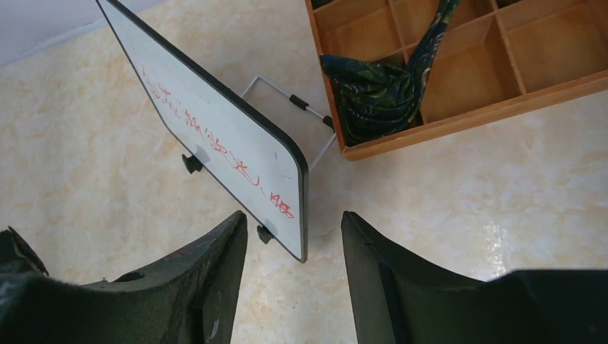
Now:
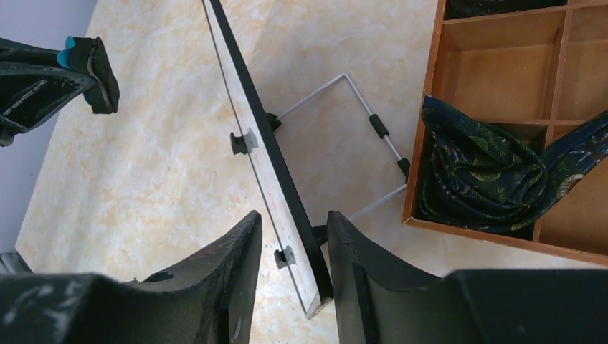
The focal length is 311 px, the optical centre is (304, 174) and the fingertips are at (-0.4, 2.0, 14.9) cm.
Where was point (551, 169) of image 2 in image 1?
[413, 74]
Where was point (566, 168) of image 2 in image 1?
[420, 68]
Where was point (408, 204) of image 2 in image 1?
[340, 140]
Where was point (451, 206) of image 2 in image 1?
[369, 129]
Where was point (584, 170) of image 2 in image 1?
[429, 64]
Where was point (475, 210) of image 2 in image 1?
[383, 121]
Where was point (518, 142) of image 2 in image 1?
[389, 66]
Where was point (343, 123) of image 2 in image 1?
[271, 112]
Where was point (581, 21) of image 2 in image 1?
out of view
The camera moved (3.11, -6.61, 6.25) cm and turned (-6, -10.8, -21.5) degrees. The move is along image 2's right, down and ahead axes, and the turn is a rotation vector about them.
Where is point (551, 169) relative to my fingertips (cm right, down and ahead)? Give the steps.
Match in image 1: (413, 74)
Lens distortion: small
Without the rotation = (413, 74) rotated by (6, 10.8, 21.5) degrees = (530, 91)
Shift in y = 91 − 169 = -78 px
Pixels from centre = 91 − 174 = -83 px
Depth = (focal length × move down − pixels from centre × move ahead) / shift = (311 × (-6.61) − (-83) × 6.25) / (-78) = (-2055.71 − (-518.75)) / (-78) = -1536.96 / (-78) = 19.7 cm
Right of the camera ≈ 15.9 cm
Down from the camera ≈ -0.3 cm
Offset = (right, down, depth) − fingertips = (15.9, -0.3, 19.7) − (-0.4, 2.0, 14.9) = (16.3, -2.3, 4.8) cm
Between the fingers? no
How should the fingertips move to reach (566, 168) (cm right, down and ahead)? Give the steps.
Match in image 1: (420, 68)
Lens distortion: small
Without the rotation = (420, 68) rotated by (6, 10.8, 21.5) degrees = (541, 87)
Shift in y = 87 − 168 = -81 px
Pixels from centre = 87 − 174 = -87 px
Depth = (focal length × move down − pixels from centre × move ahead) / shift = (311 × (-6.61) − (-87) × 6.25) / (-81) = (-2055.71 − (-543.75)) / (-81) = -1511.96 / (-81) = 18.7 cm
Right of the camera ≈ 16.0 cm
Down from the camera ≈ -0.4 cm
Offset = (right, down, depth) − fingertips = (16.0, -0.4, 18.7) − (-0.4, 2.0, 14.9) = (16.4, -2.4, 3.8) cm
Between the fingers? no
